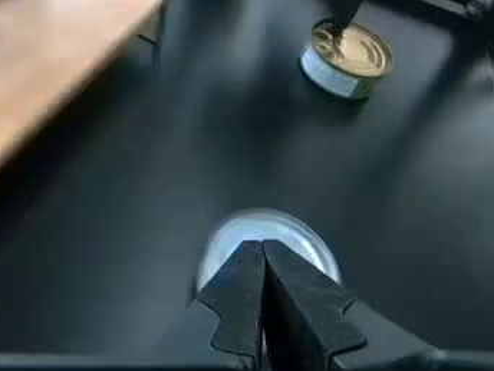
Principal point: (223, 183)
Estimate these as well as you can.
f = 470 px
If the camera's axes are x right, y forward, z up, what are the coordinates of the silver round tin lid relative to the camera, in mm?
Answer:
(22, 340, -29)
